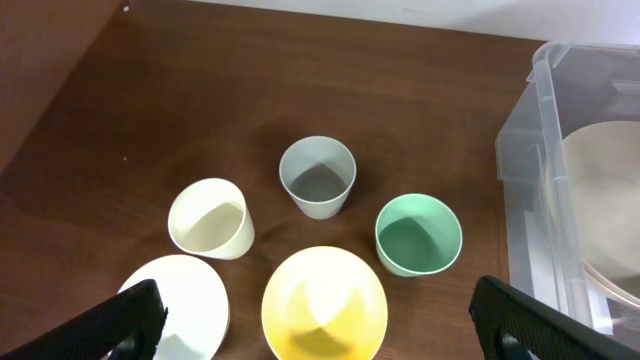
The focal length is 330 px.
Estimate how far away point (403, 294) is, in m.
0.356
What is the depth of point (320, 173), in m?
0.402
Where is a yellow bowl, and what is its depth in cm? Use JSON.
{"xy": [323, 300], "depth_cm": 35.5}
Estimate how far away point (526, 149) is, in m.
0.342
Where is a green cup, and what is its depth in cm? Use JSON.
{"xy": [418, 230], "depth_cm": 37.3}
